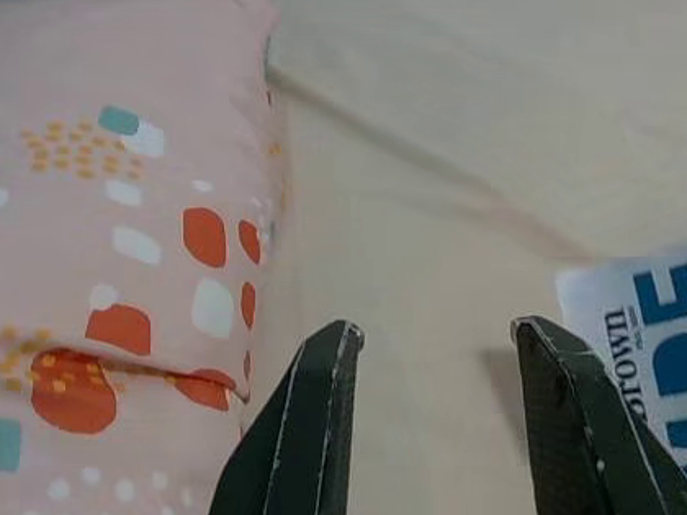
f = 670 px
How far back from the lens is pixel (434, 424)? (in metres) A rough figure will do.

Somewhere near 0.34 m.

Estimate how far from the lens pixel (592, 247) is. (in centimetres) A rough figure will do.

Around 43 cm.

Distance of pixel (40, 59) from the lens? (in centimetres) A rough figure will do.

Somewhere near 42 cm.

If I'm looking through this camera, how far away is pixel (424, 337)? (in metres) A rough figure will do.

I'd say 0.39 m.

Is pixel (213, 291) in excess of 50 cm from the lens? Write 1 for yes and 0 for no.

0

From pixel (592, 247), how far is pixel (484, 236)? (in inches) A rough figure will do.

About 3 in, straight-line.

